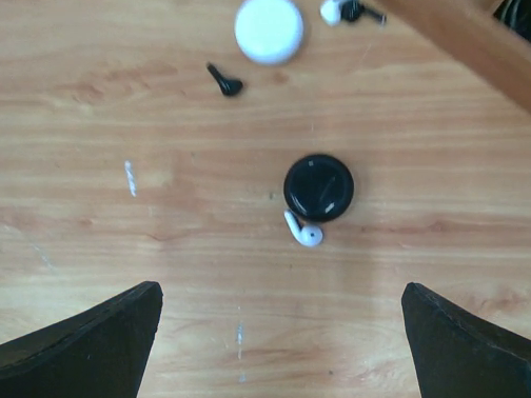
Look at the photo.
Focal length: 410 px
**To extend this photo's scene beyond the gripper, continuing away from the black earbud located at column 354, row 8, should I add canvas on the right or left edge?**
left

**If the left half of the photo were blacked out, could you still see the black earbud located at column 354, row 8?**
yes

